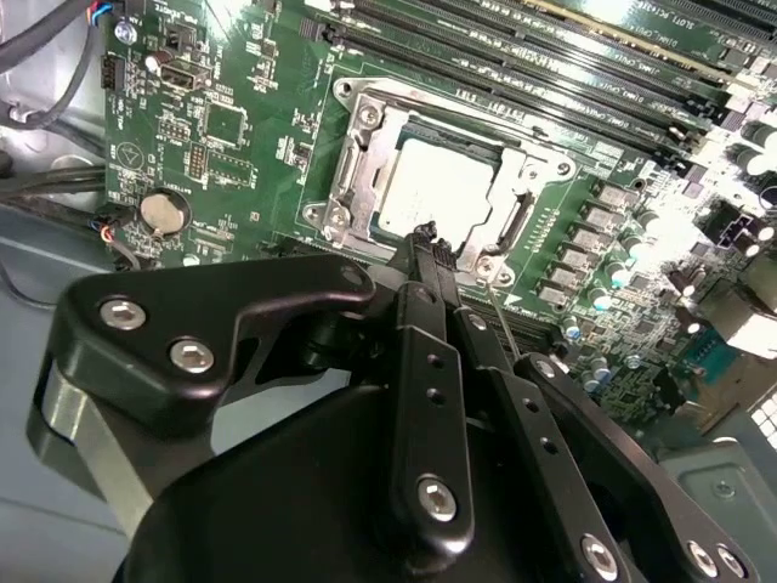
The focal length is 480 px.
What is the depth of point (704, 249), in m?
0.209
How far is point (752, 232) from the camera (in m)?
0.196
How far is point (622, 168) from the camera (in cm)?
19.5
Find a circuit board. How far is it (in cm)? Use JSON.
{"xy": [635, 103], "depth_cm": 18.0}
